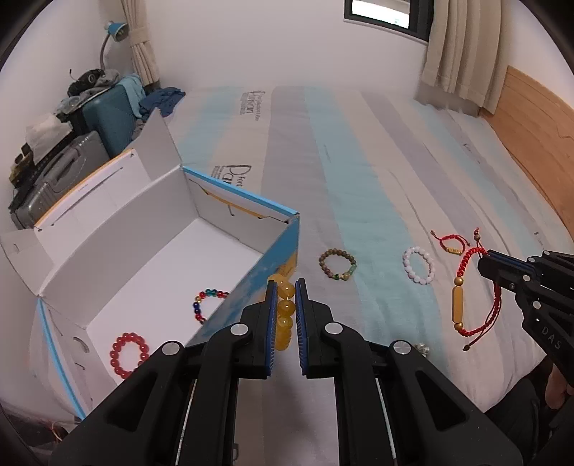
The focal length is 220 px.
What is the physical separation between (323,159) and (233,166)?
0.784ft

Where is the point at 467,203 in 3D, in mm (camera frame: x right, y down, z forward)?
(522, -93, 467)

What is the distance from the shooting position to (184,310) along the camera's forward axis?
288 mm

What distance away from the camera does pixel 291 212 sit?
0.831 feet

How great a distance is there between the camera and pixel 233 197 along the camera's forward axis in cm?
29.5

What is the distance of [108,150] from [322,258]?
92.6cm

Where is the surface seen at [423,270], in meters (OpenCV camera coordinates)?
(0.248, 0.063, 0.334)

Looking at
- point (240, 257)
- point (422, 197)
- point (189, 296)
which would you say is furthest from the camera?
point (422, 197)

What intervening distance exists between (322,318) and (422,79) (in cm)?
133.7

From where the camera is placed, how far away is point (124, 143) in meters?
0.712

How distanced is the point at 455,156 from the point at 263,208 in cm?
85.4

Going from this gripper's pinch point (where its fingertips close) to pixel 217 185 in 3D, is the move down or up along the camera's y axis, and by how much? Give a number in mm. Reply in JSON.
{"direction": "up", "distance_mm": 106}

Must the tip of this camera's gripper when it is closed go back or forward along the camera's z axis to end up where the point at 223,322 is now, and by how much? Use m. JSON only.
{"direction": "forward", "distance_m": 0.066}

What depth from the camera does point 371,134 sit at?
68.3cm

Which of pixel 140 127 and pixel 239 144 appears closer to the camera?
pixel 239 144

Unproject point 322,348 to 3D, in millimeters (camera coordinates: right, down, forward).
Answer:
(14, 41, 72)

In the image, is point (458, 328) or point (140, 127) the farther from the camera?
point (140, 127)

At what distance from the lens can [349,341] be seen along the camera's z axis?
0.071 m

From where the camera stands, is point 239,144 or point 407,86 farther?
point 407,86

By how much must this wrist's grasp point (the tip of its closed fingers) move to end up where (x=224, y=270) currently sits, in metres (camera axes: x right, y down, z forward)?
(-0.096, 0.020, 0.207)

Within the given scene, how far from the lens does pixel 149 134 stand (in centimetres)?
35.0

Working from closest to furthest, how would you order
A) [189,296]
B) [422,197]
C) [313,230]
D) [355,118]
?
1. [189,296]
2. [313,230]
3. [422,197]
4. [355,118]

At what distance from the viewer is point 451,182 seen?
53.1cm

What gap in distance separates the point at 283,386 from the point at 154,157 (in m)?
0.478

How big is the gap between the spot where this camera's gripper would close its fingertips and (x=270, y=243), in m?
0.195

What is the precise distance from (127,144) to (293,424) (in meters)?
1.089

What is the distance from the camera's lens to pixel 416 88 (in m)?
0.901
